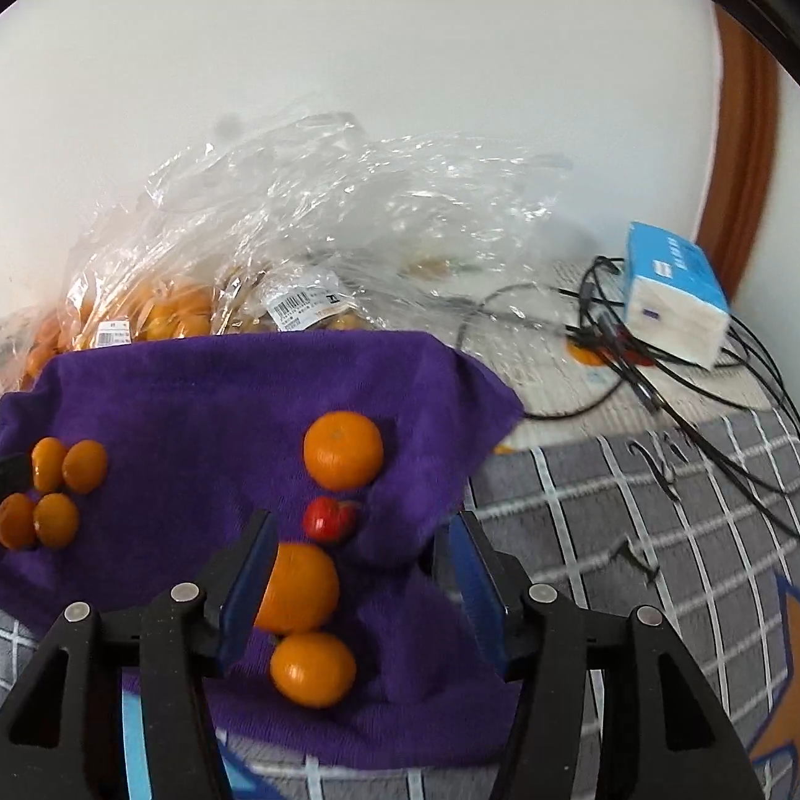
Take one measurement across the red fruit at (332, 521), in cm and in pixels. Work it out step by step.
True size: about 2.3 cm
Endpoints: (303, 516), (354, 526)
Size in pixels = sqrt((354 - 303)^2 + (526 - 516)^2) = 52 px
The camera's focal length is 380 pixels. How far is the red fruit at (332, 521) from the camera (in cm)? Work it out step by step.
Distance from the camera = focal length * true size / size in pixels = 380 * 2.3 / 52 = 16.8 cm
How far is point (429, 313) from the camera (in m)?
0.25
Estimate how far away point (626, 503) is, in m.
0.16
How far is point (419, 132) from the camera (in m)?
0.25
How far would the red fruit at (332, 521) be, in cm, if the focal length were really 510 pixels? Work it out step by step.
Distance from the camera = focal length * true size / size in pixels = 510 * 2.3 / 52 = 22.6 cm
